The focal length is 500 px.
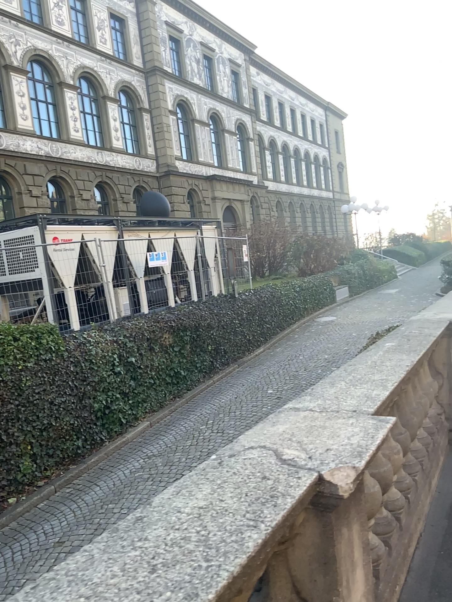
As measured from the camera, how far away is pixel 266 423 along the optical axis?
167 centimetres

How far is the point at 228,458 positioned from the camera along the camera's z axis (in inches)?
54.1

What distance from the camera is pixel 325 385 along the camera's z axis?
2104mm

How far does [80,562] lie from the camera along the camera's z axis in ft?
3.12

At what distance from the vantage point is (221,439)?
1.56 m

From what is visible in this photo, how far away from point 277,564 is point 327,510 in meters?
0.24

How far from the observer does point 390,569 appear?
228 centimetres

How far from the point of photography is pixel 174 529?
102cm

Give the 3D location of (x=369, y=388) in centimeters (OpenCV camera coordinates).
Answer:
(60, 39, 205)

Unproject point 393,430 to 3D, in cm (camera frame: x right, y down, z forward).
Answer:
(97, 79, 288)

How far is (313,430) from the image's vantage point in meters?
1.57

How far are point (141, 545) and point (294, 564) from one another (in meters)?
0.70

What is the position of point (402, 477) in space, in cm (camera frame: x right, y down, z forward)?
(102, 105, 287)

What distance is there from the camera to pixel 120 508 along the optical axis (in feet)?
3.87
